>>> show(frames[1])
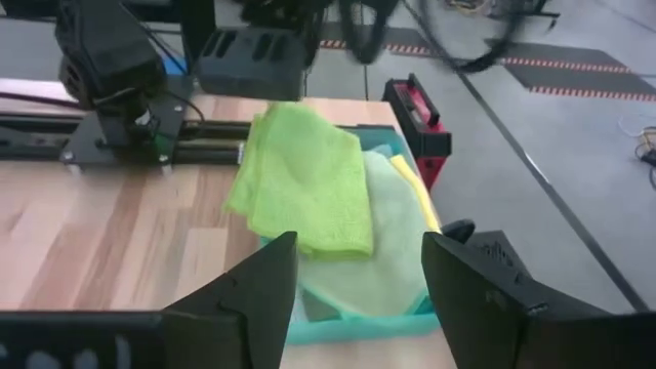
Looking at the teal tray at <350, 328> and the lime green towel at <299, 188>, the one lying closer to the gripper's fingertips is the teal tray.
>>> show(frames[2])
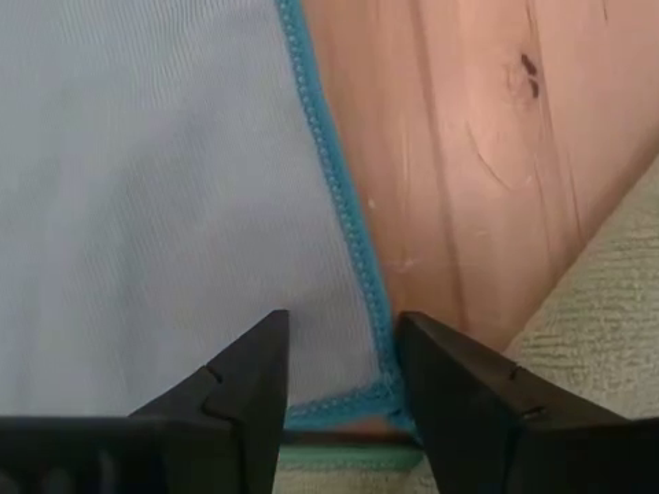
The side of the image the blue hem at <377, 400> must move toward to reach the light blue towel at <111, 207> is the left.
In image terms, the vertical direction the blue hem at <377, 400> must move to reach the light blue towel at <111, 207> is up.
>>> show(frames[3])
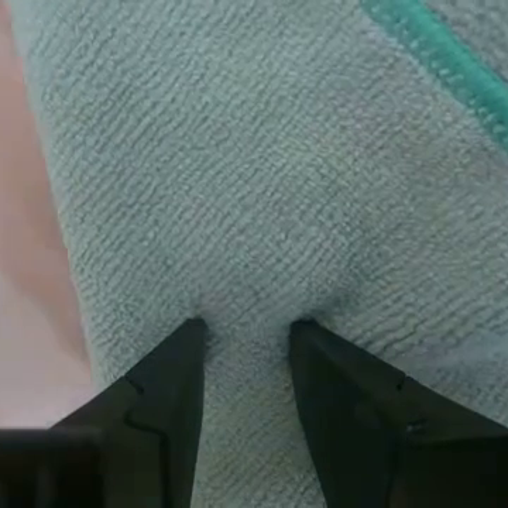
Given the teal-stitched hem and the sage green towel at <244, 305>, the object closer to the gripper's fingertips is the sage green towel.
